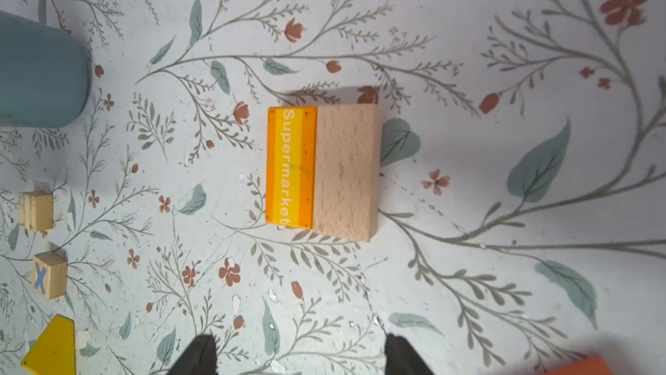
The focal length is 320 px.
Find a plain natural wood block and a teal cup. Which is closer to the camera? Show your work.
Plain natural wood block: at (346, 189), depth ≈ 15.2 cm
Teal cup: at (5, 68), depth ≈ 20.9 cm
Depths: 15.2 < 20.9
Closer: plain natural wood block
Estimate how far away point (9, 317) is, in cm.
34.4
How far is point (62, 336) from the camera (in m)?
0.284
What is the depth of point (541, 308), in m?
0.132
